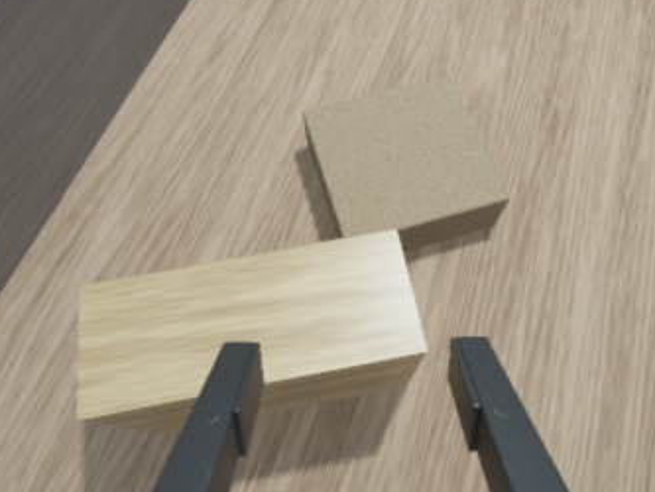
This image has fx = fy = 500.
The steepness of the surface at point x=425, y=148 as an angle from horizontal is 0°.
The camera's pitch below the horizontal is 66°.
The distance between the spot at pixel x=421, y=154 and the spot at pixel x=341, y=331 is 11.7 cm.
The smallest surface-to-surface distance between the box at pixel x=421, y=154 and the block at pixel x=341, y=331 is 1.7 cm.
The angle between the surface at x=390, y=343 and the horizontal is 0°.
